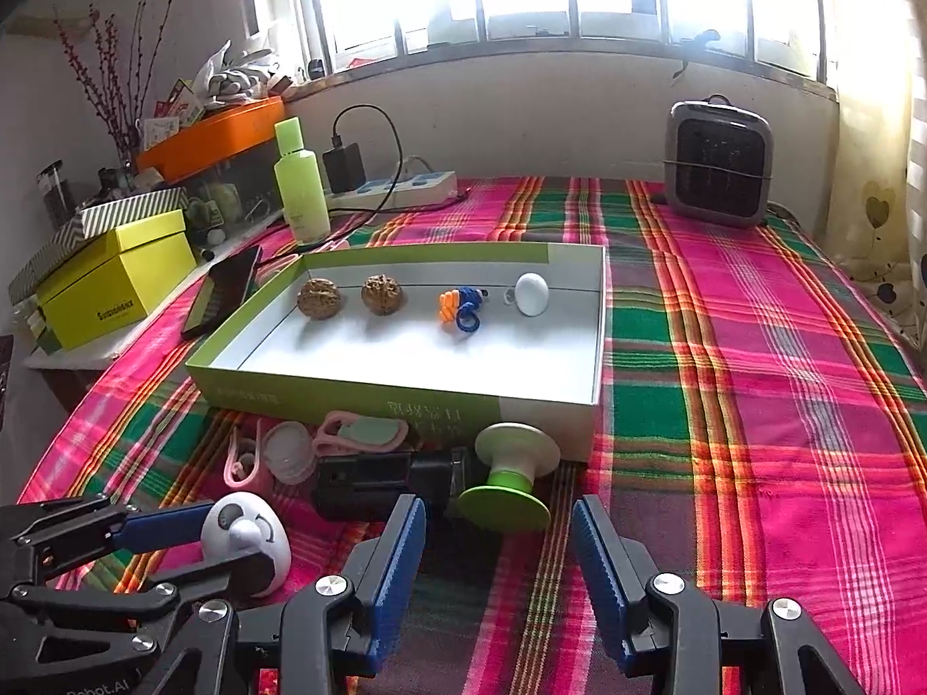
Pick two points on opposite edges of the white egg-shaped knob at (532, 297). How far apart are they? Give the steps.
True size: about 2.7 cm
Edge pixels: (532, 272), (532, 316)
Size in the image = 316 - 272 = 44 px
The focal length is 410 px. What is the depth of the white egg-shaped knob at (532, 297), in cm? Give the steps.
Distance from the camera = focal length * true size / size in the image = 410 * 2.7 / 44 = 25.2 cm
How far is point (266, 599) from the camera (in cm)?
13.6
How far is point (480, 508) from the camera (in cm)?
14.2
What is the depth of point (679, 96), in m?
0.434
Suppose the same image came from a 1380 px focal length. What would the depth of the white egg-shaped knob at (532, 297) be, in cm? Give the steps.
Distance from the camera = focal length * true size / size in the image = 1380 * 2.7 / 44 = 84.7 cm
